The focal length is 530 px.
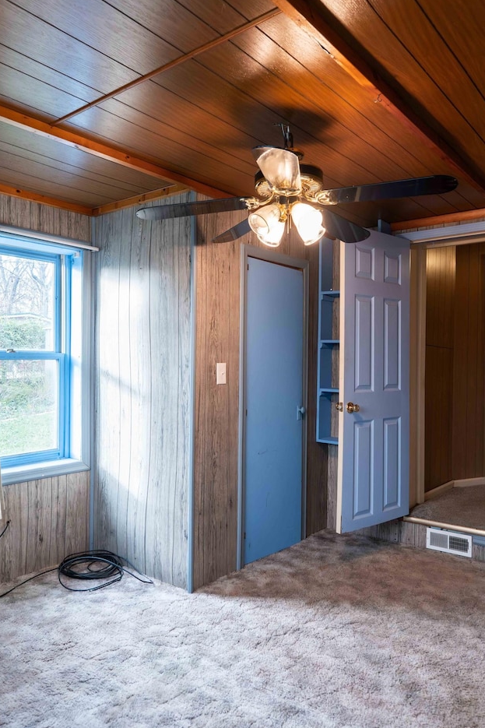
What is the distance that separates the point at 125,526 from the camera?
3.37m

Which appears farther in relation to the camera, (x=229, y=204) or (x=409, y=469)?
(x=409, y=469)

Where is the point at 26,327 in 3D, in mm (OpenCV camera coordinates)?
(-1379, -234, 3374)

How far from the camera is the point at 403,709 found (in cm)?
200

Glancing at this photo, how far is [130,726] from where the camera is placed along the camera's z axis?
1.90 metres

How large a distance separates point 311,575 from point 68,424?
1876 millimetres

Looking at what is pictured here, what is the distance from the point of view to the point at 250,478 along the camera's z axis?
11.2 ft

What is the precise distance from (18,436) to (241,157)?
2.17 m

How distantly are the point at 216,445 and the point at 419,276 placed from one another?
7.24ft

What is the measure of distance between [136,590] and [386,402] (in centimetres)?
204

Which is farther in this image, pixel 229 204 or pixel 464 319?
pixel 464 319

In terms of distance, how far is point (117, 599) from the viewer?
2.89 m

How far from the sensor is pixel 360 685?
7.05 ft

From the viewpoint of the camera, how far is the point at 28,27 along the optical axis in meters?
1.66

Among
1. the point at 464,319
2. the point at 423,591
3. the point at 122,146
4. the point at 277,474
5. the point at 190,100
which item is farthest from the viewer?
the point at 464,319

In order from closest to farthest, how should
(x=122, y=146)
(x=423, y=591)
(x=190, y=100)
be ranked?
(x=190, y=100) → (x=122, y=146) → (x=423, y=591)

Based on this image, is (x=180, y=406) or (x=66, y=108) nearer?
(x=66, y=108)

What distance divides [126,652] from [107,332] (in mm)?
1930

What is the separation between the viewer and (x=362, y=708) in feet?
6.58

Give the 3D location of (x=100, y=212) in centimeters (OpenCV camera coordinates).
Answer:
(-96, -102, 356)

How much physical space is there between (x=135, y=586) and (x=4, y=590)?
74 cm

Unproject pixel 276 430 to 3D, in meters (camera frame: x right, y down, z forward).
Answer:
(0.24, 0.46, 3.63)

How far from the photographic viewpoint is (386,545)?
12.5 feet
